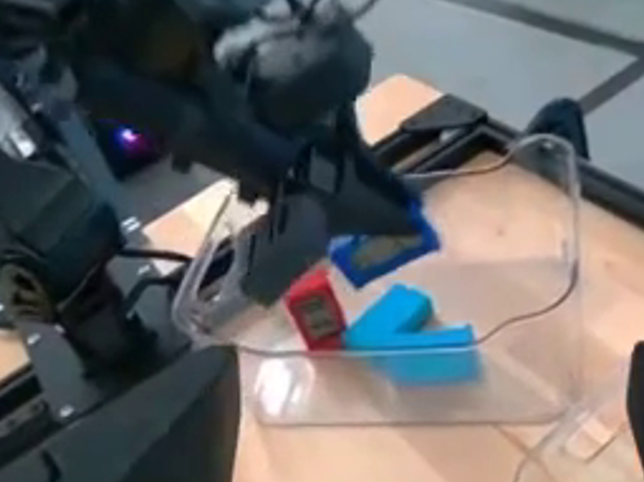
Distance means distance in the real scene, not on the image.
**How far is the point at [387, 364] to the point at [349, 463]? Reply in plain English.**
A string stretched from the point at [387, 364] to the point at [349, 463] would measure 72 millimeters.

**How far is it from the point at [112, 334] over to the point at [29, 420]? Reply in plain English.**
The vector from the point at [112, 334] to the point at [29, 420] has a length of 87 millimeters.

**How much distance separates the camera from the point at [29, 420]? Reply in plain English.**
Seen from the camera, the point at [29, 420] lies at a depth of 620 millimeters.

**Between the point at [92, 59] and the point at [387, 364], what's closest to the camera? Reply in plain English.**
Of the two, the point at [92, 59] and the point at [387, 364], the one nearest the camera is the point at [92, 59].

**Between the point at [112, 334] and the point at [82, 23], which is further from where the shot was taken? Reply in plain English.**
Comparing how far the point at [82, 23] and the point at [112, 334] are from the camera, the farther is the point at [112, 334].

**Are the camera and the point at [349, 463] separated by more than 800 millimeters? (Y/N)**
N.

